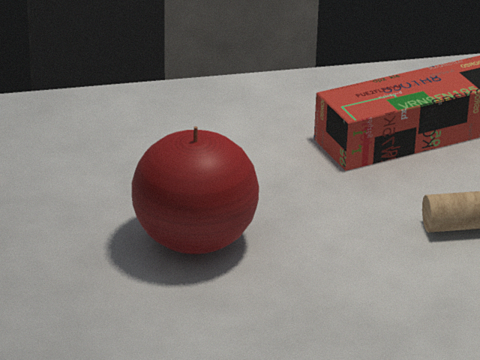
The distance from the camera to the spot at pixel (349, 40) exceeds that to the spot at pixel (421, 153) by 6.2 feet.
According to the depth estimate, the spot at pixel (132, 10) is 8.0 feet from the camera.
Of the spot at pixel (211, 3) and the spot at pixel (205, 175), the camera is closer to the spot at pixel (205, 175).
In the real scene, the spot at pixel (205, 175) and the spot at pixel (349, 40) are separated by 6.8 feet, point to point.
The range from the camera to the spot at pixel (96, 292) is 3.5 feet.
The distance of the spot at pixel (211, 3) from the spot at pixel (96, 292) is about 6.0 feet.
